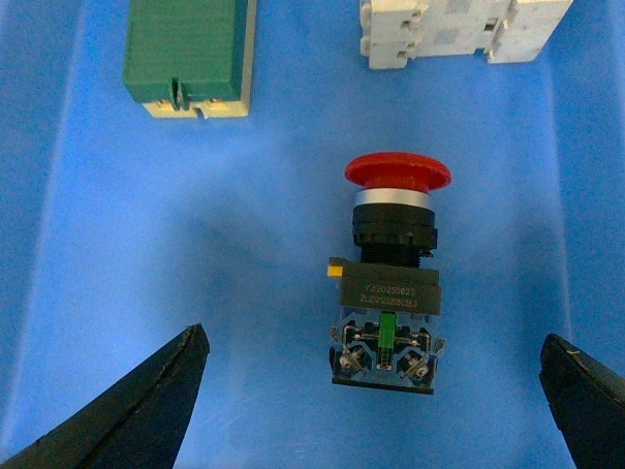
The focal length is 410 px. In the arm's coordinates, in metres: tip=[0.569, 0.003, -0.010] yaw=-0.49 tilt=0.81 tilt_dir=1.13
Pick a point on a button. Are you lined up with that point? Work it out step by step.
Button: pixel (392, 269)
Spot straight below the gripper: (360, 338)
Error right in the picture ≈ 0.009 m
Error up in the picture ≈ 0.021 m
Picture right, in the arm's axes = (cos(yaw), sin(yaw)) = (cos(-0.49), sin(-0.49)) = (0.882, -0.471)
Picture up, in the arm's axes = (-sin(yaw), cos(yaw)) = (0.471, 0.882)
Move = error right · picture right + error up · picture up = 0.009 · (0.882, -0.471) + 0.021 · (0.471, 0.882) = (0.018, 0.014) m
Goal = tip + move = (0.569, 0.003) + (0.018, 0.014) = (0.587, 0.017) m
Distance to move = √(0.018² + 0.014²) = 0.023 m
Lined up (within 0.02 m)? 0.023 ≥ 0.02, so no
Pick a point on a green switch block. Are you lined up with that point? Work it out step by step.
Green switch block: pixel (190, 52)
Spot straight below the gripper: (360, 338)
Error right in the picture ≈ -0.064 m
Error up in the picture ≈ 0.104 m
Picture right, in the arm's axes = (cos(yaw), sin(yaw)) = (cos(-0.49), sin(-0.49)) = (0.882, -0.471)
Picture up, in the arm's axes = (-sin(yaw), cos(yaw)) = (0.471, 0.882)
Move = error right · picture right + error up · picture up = -0.064 · (0.882, -0.471) + 0.104 · (0.471, 0.882) = (-0.007, 0.122) m
Goal = tip + move = (0.569, 0.003) + (-0.007, 0.122) = (0.562, 0.125) m
Distance to move = √((-0.007)² + 0.122²) = 0.122 m
Lined up (within 0.02 m)? 0.122 ≥ 0.02, so no
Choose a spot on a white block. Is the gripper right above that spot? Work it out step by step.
White block: pixel (464, 26)
Spot straight below the gripper: (360, 338)
Error right in the picture ≈ 0.041 m
Error up in the picture ≈ 0.118 m
Picture right, in the arm's axes = (cos(yaw), sin(yaw)) = (cos(-0.49), sin(-0.49)) = (0.882, -0.471)
Picture up, in the arm's axes = (-sin(yaw), cos(yaw)) = (0.471, 0.882)
Move = error right · picture right + error up · picture up = 0.041 · (0.882, -0.471) + 0.118 · (0.471, 0.882) = (0.092, 0.085) m
Goal = tip + move = (0.569, 0.003) + (0.092, 0.085) = (0.661, 0.088) m
Distance to move = √(0.092² + 0.085²) = 0.125 m
Lined up (within 0.02 m)? 0.125 ≥ 0.02, so no
